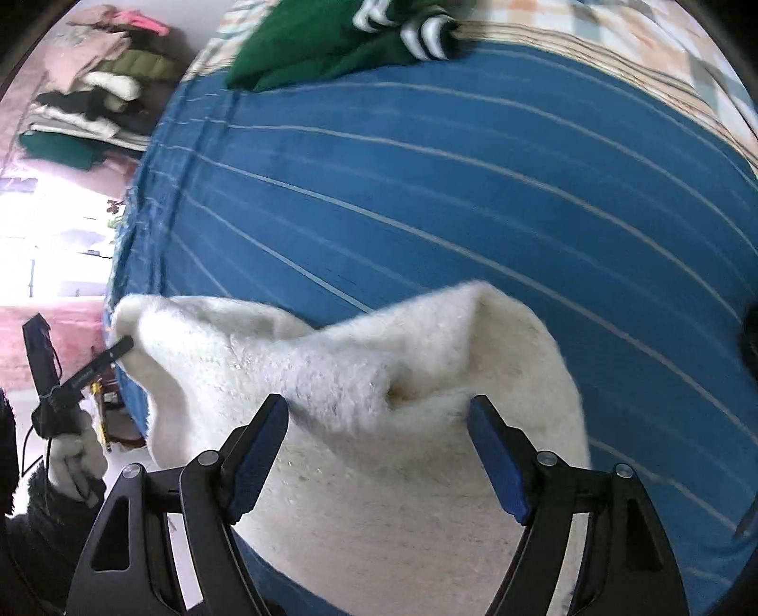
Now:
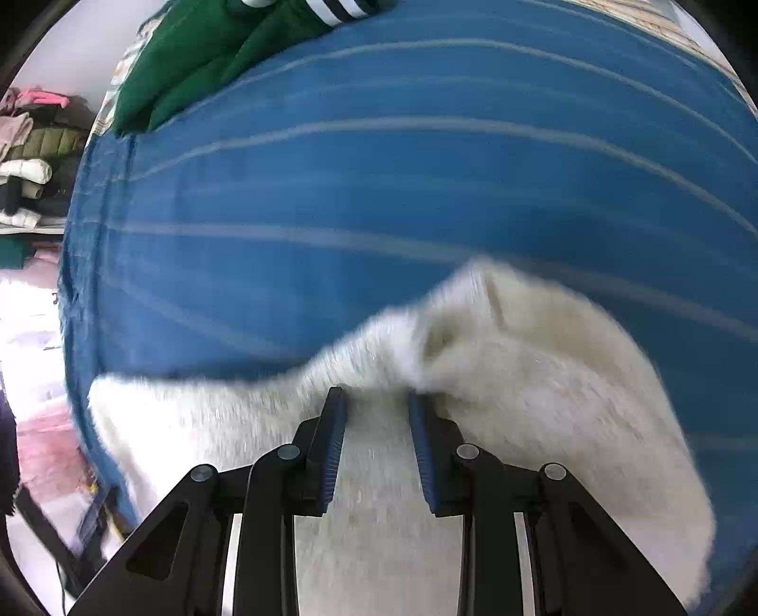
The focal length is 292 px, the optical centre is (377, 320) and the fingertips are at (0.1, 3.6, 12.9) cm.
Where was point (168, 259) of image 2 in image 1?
[259, 200]
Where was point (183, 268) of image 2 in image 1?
[271, 210]
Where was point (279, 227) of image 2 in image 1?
[356, 207]
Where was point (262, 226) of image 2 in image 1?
[342, 200]
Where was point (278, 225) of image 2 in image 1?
[356, 206]
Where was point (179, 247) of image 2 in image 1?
[271, 193]
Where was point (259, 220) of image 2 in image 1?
[341, 195]
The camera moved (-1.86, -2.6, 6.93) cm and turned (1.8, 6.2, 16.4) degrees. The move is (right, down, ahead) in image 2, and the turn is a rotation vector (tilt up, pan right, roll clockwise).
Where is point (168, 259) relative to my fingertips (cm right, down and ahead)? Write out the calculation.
In image 1: (259, 200)
Lens distortion: too large to triangulate
Estimated depth ≈ 17.7 cm
Right of the camera ≈ -16.0 cm
Down from the camera ≈ -4.7 cm
Offset = (right, down, depth) - fingertips = (-16.0, -4.7, 17.7) - (0.1, 3.6, 12.9) = (-16.1, -8.3, 4.8) cm
Between the fingers? no
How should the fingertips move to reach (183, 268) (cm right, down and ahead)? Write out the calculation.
In image 1: (271, 210)
Lens distortion: too large to triangulate
Estimated depth ≈ 17.0 cm
Right of the camera ≈ -13.7 cm
Down from the camera ≈ -3.7 cm
Offset = (right, down, depth) - fingertips = (-13.7, -3.7, 17.0) - (0.1, 3.6, 12.9) = (-13.8, -7.3, 4.1) cm
Between the fingers? no
